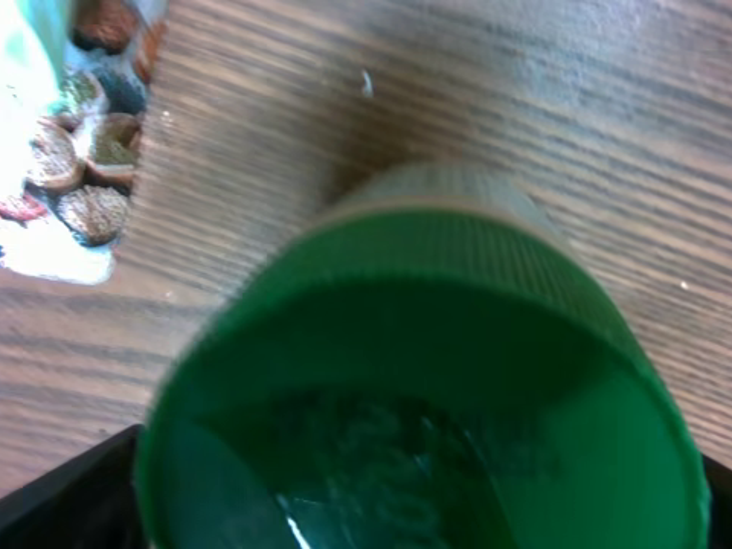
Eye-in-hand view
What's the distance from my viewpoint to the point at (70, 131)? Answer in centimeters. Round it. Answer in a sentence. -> Relative to the camera, the point at (70, 131) sits at a depth of 12 centimeters.
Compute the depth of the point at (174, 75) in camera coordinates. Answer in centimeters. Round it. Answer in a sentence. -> Relative to the camera, the point at (174, 75) sits at a depth of 13 centimeters.
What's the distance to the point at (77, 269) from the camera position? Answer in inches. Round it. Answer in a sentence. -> From the lens, the point at (77, 269) is about 6 inches away.
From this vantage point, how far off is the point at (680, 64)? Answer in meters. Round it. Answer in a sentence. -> The range from the camera to the point at (680, 64) is 0.11 meters.
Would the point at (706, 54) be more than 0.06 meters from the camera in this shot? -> yes
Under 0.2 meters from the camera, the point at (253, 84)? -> yes
